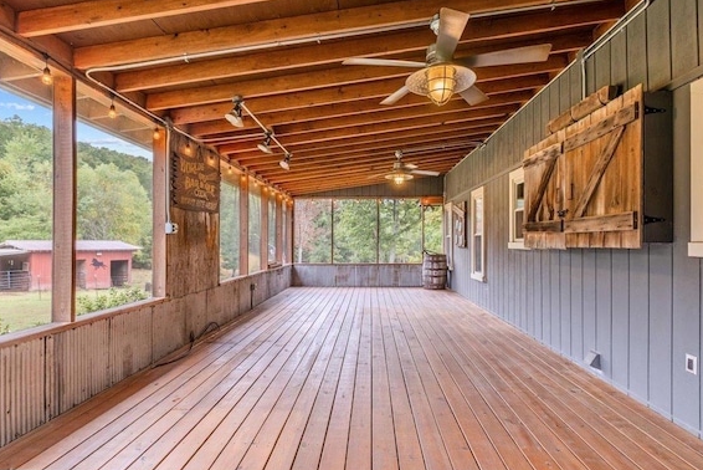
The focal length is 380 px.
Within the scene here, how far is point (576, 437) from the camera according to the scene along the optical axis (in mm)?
2359

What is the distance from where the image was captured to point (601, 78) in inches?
131

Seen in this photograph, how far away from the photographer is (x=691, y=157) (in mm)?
2322

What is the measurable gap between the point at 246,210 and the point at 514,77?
4858mm

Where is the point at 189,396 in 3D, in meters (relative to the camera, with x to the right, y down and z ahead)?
(-1.29, 1.29, 3.16)

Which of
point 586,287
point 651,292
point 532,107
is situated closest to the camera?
point 651,292

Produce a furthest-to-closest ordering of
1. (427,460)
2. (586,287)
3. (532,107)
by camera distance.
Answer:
(532,107) > (586,287) > (427,460)

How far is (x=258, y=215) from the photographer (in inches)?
321

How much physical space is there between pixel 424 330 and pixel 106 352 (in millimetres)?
3656

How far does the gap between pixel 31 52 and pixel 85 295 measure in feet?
6.02

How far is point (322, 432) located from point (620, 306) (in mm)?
2551

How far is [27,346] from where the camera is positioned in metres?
2.60

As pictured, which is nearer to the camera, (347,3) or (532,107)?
(347,3)

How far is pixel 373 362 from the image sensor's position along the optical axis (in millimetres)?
3901

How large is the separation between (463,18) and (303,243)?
30.3 feet

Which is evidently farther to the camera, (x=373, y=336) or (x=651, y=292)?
(x=373, y=336)

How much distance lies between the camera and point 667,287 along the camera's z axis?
8.35 ft

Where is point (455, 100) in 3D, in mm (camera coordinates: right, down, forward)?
(1350, -1748, 4900)

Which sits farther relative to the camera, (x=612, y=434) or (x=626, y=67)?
(x=626, y=67)

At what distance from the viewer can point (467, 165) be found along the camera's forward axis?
7960mm

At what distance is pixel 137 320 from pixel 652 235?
4325 millimetres

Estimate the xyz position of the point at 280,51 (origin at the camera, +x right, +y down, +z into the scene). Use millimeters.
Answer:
(-622, -1613, 3394)

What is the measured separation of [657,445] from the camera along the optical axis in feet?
7.34
